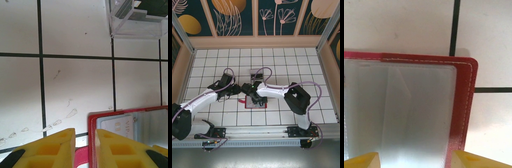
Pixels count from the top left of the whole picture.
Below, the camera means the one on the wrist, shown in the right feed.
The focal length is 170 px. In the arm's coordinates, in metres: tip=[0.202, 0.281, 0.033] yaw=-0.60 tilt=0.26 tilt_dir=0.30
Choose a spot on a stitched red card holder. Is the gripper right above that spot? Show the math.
Stitched red card holder: pixel (462, 115)
Where the gripper would land: (411, 146)
Error right in the picture ≈ 0.034 m
Error up in the picture ≈ 0.020 m
Picture right, in the arm's axes = (cos(yaw), sin(yaw)) = (cos(-0.60), sin(-0.60)) = (0.825, -0.565)
Picture up, in the arm's axes = (-sin(yaw), cos(yaw)) = (0.565, 0.825)
Move = error right · picture right + error up · picture up = 0.034 · (0.825, -0.565) + 0.020 · (0.565, 0.825) = (0.039, -0.003) m
New position = tip + move = (0.202, 0.281) + (0.039, -0.003) = (0.241, 0.278) m
Distance to move = √(0.039² + (-0.003)²) = 0.039 m
Lined up (within 0.02 m)? 0.039 ≥ 0.02, so no
